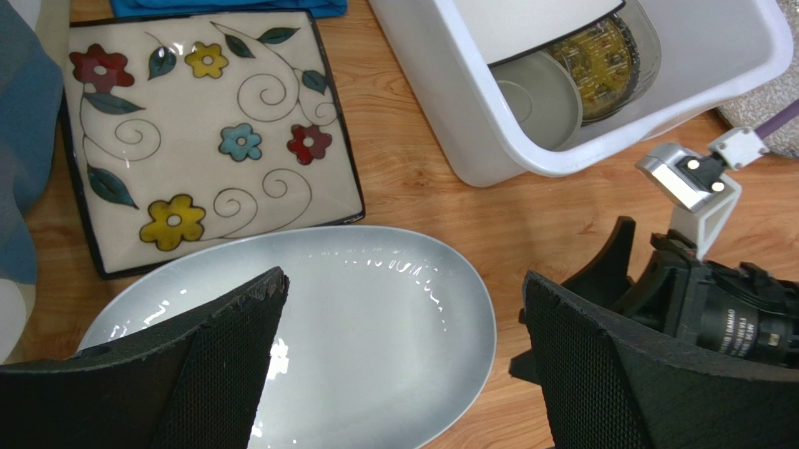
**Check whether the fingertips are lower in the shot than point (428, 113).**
yes

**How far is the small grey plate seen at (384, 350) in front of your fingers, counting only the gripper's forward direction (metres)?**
0.066 m

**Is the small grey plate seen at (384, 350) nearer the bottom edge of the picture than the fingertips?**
yes

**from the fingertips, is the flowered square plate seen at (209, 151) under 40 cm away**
yes

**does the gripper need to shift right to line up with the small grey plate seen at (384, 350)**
no

